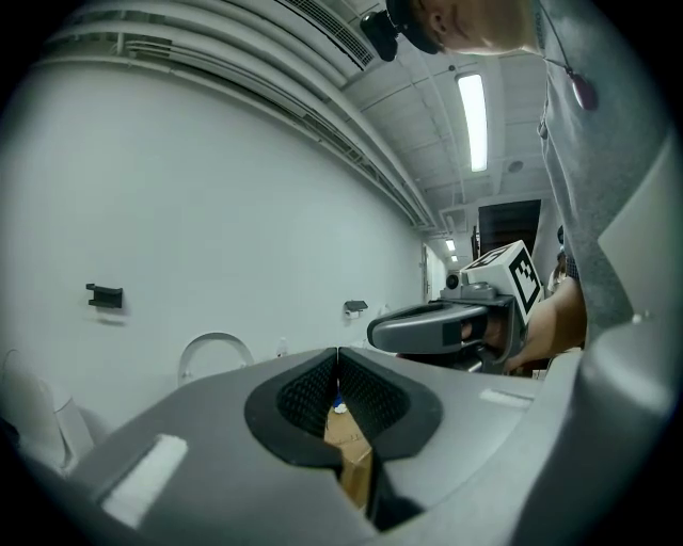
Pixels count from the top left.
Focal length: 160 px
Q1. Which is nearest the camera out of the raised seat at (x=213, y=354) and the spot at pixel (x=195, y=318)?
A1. the raised seat at (x=213, y=354)

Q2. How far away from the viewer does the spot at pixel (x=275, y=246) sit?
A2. around 1.04 m

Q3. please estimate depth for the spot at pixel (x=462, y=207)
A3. around 2.28 m

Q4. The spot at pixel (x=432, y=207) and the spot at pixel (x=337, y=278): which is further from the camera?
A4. the spot at pixel (x=432, y=207)

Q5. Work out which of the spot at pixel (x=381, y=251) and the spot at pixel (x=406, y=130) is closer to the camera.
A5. the spot at pixel (x=406, y=130)

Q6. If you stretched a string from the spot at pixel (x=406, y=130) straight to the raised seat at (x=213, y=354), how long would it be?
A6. around 2.46 m

